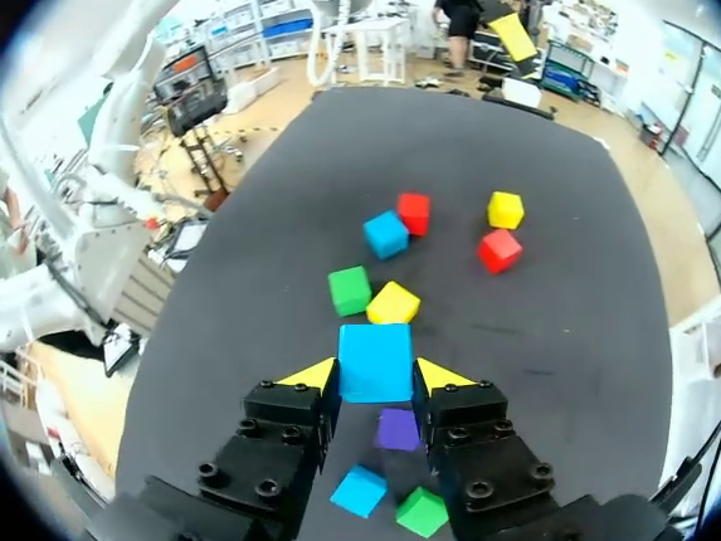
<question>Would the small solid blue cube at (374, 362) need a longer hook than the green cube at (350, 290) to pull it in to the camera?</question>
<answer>no</answer>
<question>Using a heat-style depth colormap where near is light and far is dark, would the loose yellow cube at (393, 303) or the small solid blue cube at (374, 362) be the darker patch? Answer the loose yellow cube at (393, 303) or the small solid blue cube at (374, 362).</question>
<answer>the loose yellow cube</answer>
